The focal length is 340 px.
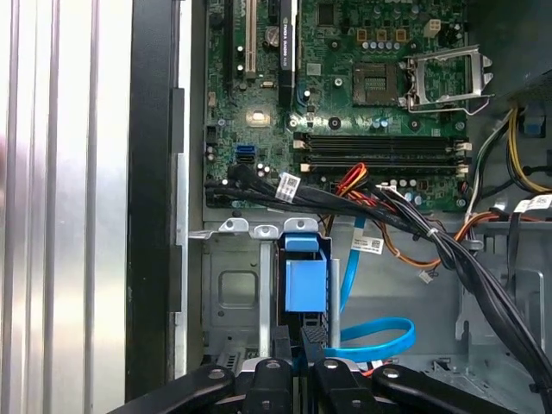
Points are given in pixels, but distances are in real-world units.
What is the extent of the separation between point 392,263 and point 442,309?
0.216 feet

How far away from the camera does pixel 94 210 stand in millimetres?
333

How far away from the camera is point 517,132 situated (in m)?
0.328

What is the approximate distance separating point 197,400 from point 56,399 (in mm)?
327

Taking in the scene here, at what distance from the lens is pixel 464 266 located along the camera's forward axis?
24.2cm

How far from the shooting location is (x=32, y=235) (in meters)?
0.332

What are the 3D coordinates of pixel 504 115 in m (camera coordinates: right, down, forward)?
(0.218, -0.091, 0.321)

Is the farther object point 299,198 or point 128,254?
point 299,198

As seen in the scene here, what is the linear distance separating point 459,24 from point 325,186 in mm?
200

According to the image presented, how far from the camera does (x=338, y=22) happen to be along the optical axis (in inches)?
12.66

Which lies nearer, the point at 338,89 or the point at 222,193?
the point at 222,193

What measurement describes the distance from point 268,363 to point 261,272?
0.064 metres

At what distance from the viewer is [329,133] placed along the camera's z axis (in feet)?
1.042

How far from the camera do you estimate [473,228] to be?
0.297 m

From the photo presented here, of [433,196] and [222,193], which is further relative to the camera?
[433,196]

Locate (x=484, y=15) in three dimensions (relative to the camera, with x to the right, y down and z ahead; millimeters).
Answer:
(189, -176, 305)

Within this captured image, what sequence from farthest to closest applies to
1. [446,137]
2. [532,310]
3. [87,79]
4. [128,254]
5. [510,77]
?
[87,79] > [446,137] > [510,77] > [532,310] > [128,254]

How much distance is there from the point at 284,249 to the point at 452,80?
25.8 centimetres

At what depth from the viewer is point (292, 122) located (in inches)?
12.41

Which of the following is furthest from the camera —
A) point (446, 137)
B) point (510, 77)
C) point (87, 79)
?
point (87, 79)

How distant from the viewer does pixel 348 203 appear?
24.4 centimetres

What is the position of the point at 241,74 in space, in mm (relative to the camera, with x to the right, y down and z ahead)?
(-29, -126, 315)

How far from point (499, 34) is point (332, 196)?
0.680 feet
